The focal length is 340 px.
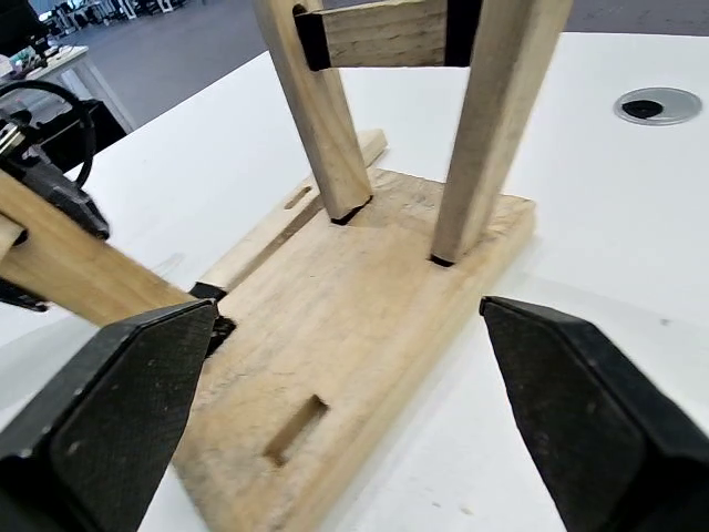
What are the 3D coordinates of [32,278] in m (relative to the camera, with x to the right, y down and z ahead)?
(-0.149, -0.004, 0.156)

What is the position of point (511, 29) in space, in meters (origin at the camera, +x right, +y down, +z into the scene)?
(0.054, -0.088, 0.114)

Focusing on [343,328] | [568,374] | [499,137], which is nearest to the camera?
[568,374]

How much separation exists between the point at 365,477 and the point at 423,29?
20.5 cm

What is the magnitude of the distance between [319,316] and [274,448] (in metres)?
0.071

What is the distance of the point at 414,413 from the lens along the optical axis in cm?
17.1

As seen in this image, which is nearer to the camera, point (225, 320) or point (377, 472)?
point (377, 472)

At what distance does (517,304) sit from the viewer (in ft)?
0.293

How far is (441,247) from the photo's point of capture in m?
0.188

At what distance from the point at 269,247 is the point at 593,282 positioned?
0.208m

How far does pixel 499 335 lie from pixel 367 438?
3.66 inches

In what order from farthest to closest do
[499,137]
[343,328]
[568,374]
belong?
[343,328] > [499,137] > [568,374]

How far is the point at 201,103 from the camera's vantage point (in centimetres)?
57.6

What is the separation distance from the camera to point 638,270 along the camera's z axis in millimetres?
182

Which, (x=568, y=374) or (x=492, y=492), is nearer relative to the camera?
(x=568, y=374)

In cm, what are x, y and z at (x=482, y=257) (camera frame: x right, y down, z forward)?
(7.2, -1.6, 18.6)

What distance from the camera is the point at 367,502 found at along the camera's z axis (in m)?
0.154

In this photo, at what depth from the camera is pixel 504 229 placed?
0.635ft

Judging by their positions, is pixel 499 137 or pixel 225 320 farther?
pixel 225 320

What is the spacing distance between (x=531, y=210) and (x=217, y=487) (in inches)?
8.67

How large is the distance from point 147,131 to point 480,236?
61.7 cm

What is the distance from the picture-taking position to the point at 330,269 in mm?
217

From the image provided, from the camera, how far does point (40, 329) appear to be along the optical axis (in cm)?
30.1
